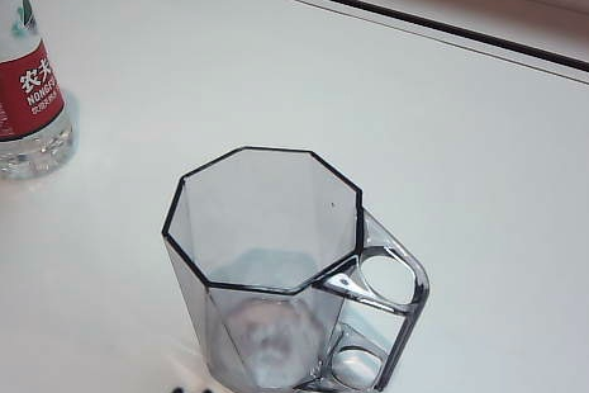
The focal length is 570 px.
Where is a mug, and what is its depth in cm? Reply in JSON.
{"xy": [274, 270], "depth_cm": 29.5}
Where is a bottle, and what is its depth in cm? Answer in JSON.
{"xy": [3, 79], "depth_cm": 34.1}
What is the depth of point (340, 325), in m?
0.255
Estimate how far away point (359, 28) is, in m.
0.513
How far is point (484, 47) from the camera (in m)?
0.481
